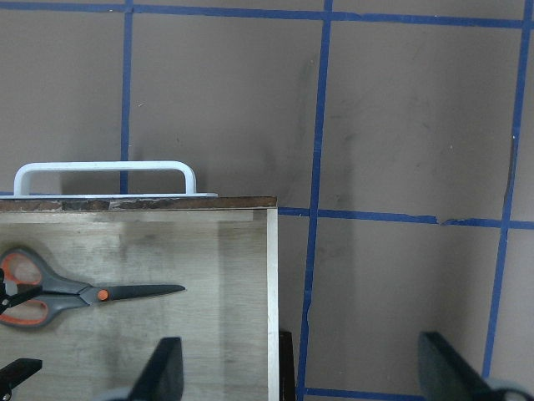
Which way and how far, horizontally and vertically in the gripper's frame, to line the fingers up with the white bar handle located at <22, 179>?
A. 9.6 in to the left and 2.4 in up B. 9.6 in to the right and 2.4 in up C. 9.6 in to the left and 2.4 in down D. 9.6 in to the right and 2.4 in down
A.
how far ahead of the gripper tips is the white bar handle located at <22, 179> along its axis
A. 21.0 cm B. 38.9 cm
A.
